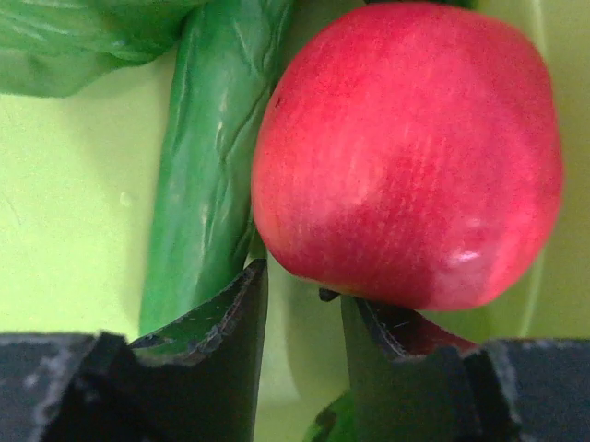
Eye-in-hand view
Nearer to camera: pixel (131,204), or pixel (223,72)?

pixel (223,72)

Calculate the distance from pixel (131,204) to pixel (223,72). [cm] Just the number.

6.4

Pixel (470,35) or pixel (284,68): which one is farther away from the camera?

pixel (284,68)

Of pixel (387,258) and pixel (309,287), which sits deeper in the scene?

pixel (309,287)

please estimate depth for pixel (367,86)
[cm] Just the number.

8.6

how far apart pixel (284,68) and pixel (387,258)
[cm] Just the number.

7.0

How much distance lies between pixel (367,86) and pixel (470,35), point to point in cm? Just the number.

2.5

